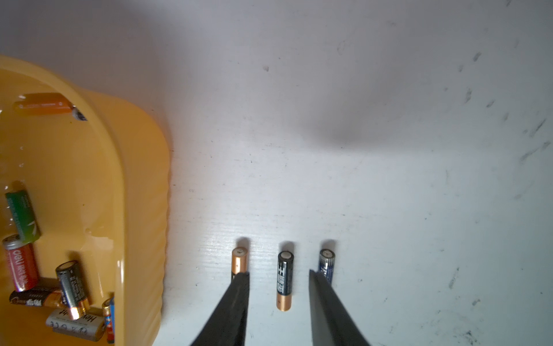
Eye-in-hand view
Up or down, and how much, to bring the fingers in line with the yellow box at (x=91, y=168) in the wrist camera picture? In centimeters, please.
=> Up by 1.8 cm.
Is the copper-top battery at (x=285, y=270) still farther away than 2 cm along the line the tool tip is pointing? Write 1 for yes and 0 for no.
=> 1
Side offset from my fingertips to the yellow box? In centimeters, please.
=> Left by 15.5 cm.
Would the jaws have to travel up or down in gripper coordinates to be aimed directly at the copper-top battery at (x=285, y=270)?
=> Down.
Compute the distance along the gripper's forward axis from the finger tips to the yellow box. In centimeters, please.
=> 8.1 cm.
